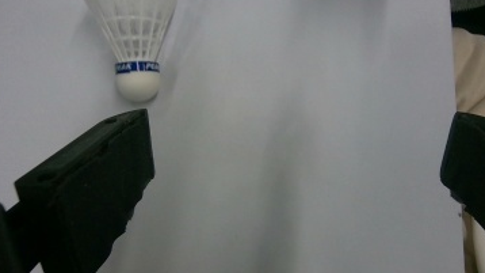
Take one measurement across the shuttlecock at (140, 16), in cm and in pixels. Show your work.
Real size ≈ 4.7 cm
Edges: (103, 32), (176, 2)
Size in the image = sqrt((176 - 103)^2 + (32 - 2)^2) = 79 px
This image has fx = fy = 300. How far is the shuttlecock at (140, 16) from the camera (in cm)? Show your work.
Depth = focal length * real size / size in the image = 300 * 4.7 / 79 = 17.8 cm
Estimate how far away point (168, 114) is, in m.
0.193
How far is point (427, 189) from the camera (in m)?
0.191
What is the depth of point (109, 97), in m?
0.194
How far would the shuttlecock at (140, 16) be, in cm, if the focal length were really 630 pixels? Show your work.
Depth = focal length * real size / size in the image = 630 * 4.7 / 79 = 37.5 cm
